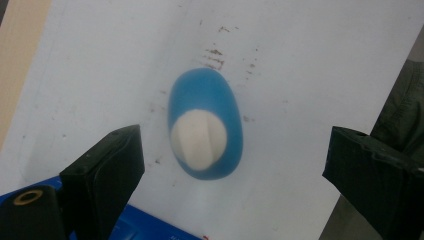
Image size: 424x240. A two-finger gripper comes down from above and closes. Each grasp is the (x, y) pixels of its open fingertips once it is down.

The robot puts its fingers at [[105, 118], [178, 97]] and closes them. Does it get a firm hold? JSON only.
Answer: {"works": false, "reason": "finger_hits_object"}

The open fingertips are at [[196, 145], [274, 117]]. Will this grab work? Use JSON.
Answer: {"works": false, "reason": "finger_hits_object"}

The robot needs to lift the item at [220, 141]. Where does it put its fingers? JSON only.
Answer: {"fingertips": [[159, 135], [240, 107]]}

